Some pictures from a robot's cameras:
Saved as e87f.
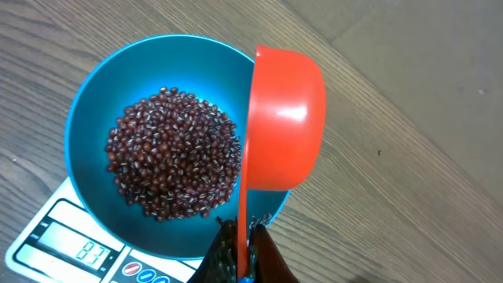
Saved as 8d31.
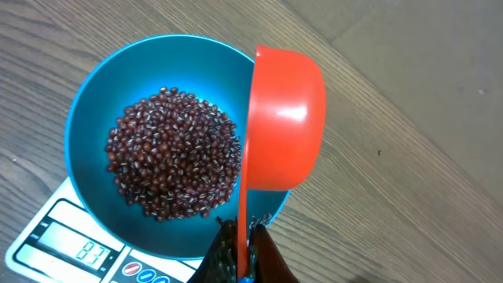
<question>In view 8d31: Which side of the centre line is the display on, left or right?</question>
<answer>left</answer>
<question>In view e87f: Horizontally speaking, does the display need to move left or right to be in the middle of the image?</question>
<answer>right</answer>
